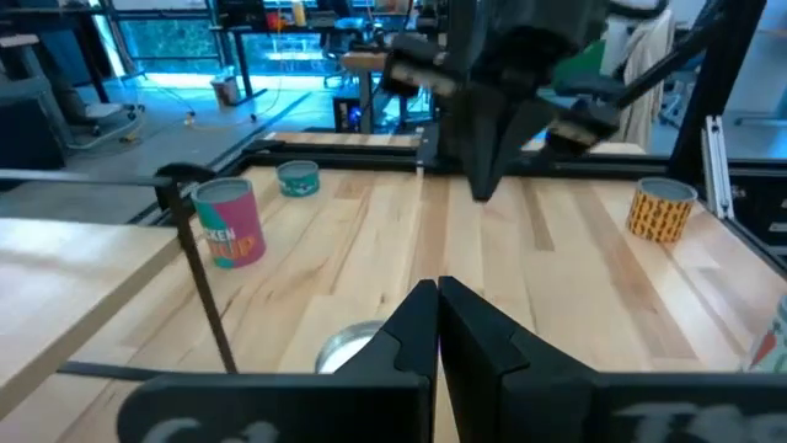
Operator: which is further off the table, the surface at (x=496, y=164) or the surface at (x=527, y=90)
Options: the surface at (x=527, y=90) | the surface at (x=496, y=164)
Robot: the surface at (x=527, y=90)
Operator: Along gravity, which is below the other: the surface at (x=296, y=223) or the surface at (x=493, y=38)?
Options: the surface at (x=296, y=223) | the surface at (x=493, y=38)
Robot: the surface at (x=296, y=223)
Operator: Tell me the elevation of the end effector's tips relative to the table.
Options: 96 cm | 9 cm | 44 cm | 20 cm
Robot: 20 cm
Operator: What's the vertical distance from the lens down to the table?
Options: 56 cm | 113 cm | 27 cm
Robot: 27 cm
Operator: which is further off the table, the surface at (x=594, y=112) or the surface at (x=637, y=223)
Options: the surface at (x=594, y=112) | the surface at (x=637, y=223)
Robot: the surface at (x=594, y=112)
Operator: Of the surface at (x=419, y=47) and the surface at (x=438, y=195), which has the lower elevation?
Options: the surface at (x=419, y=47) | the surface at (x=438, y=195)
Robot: the surface at (x=438, y=195)
